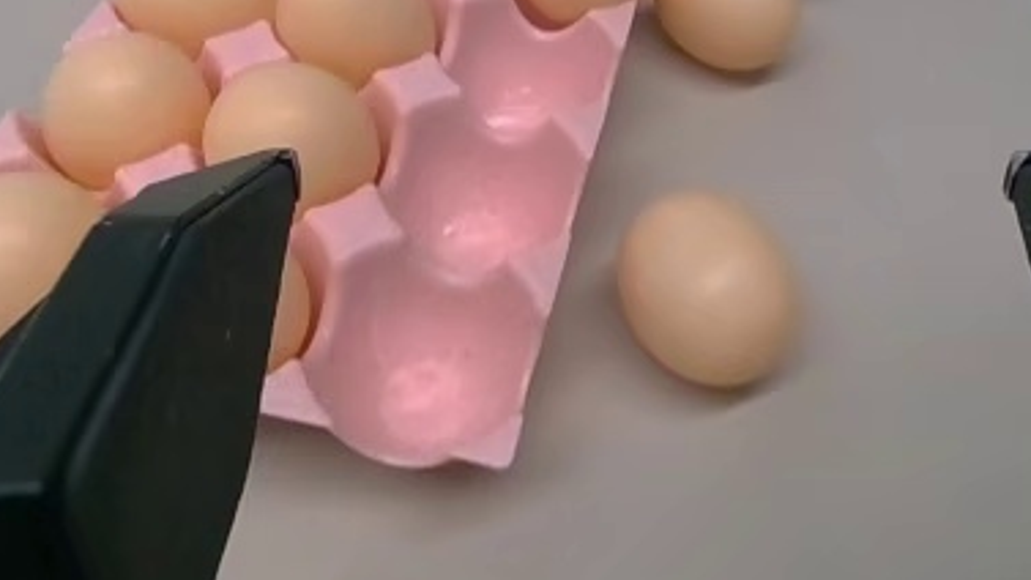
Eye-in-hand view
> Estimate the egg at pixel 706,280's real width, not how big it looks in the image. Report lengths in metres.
About 0.044 m.
